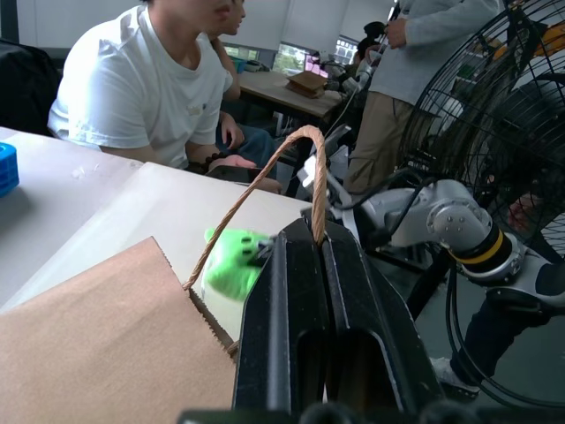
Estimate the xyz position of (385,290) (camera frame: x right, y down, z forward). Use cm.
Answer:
(2.0, 1.5, 6.7)

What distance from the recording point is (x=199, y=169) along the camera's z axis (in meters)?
0.943

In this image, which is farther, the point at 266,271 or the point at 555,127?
the point at 555,127

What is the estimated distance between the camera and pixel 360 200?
0.353 m

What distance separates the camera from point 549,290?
338mm

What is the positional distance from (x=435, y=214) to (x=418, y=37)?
1.025 m

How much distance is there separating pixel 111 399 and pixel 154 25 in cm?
81.5

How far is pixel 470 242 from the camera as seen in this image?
353 mm

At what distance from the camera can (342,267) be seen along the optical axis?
0.070 meters

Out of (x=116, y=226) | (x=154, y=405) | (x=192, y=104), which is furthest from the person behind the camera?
(x=192, y=104)

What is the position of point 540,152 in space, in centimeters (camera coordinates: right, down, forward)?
(42.8, -10.4, 56.9)

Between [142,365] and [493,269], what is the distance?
0.353 metres

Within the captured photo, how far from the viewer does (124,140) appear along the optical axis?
2.391ft

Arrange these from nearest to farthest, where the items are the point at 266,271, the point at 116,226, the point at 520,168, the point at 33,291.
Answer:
the point at 266,271 → the point at 33,291 → the point at 116,226 → the point at 520,168

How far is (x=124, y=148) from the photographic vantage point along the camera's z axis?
0.733 metres

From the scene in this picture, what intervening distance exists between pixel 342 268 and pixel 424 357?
0.85 inches

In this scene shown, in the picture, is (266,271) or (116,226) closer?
(266,271)

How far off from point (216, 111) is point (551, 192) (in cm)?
78.6

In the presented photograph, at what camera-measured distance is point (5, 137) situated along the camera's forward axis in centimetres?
58.3

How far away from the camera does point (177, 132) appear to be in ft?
2.816

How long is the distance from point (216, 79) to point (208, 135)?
149mm

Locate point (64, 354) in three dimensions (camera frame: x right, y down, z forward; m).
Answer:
(-0.097, 0.062, 0.153)

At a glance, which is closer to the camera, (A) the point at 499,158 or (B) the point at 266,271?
(B) the point at 266,271
